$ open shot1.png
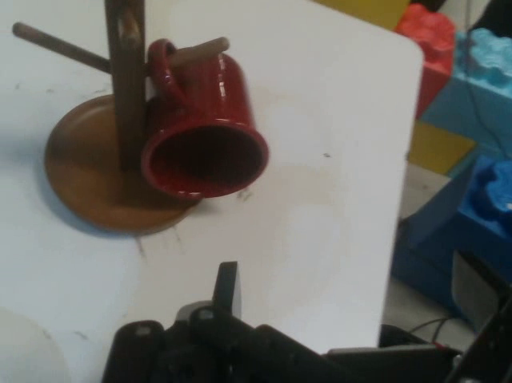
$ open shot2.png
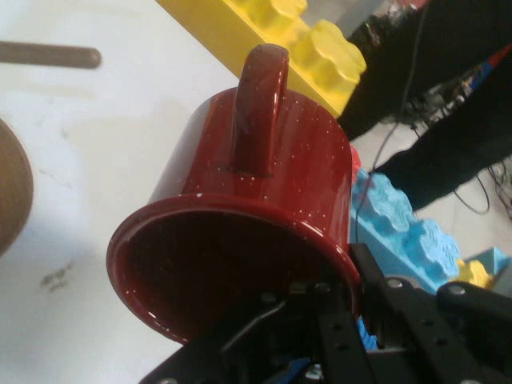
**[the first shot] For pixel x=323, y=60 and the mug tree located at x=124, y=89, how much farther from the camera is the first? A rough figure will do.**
22 cm more distance.

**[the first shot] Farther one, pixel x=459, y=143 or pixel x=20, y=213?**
Farther: pixel x=459, y=143

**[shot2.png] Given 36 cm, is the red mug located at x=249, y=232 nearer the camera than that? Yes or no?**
yes

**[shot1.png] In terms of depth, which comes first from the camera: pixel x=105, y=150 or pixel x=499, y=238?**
Should be pixel x=105, y=150.

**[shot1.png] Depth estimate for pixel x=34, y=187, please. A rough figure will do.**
Its depth is about 41 cm.

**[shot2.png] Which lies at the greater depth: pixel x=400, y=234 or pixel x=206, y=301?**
pixel x=400, y=234

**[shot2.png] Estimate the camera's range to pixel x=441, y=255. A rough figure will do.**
The camera is 85 cm from pixel x=441, y=255.

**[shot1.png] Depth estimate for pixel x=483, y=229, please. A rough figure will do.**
Around 78 cm.

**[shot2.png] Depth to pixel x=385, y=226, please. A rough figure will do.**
It's about 85 cm away.

